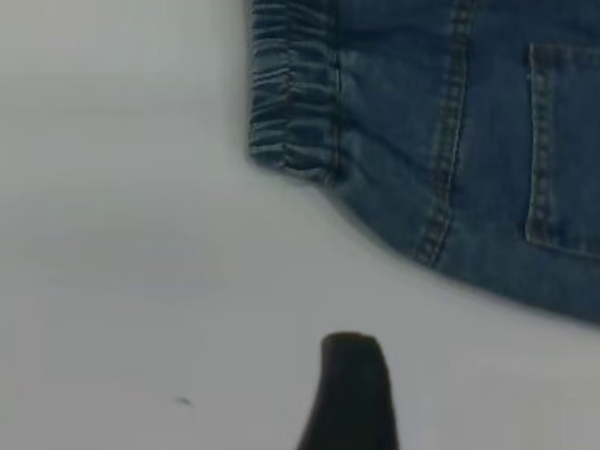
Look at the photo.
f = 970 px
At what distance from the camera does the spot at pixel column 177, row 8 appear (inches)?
16.8

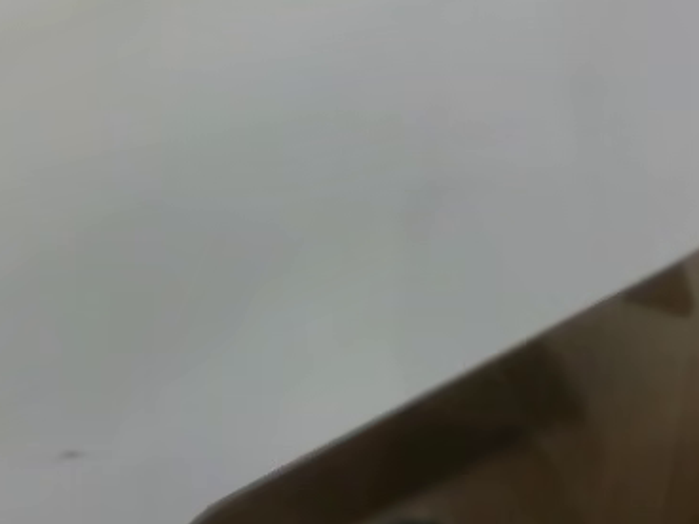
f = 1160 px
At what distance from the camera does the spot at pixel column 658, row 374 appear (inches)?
19.3

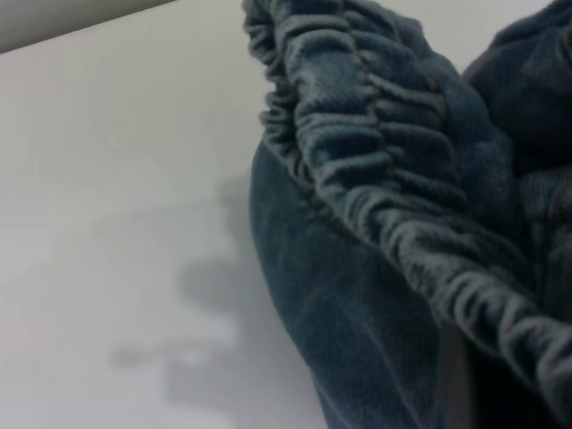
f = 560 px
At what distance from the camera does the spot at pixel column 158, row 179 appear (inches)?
14.4

